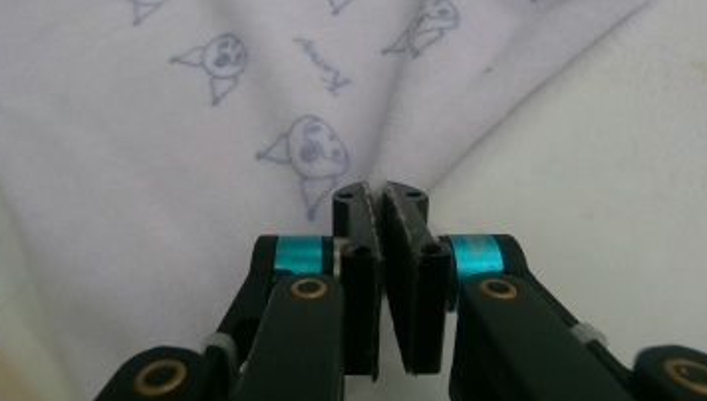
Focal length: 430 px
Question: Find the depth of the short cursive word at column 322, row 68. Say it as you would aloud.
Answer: six inches

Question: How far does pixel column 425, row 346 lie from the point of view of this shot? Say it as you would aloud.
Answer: three inches

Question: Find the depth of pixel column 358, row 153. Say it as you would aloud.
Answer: five inches

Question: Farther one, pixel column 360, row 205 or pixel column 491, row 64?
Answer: pixel column 491, row 64

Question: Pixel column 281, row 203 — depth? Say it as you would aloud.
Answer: four inches

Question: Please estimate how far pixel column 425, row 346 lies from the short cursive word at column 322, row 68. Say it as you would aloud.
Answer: four inches

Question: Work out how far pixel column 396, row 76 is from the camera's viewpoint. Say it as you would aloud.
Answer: five inches

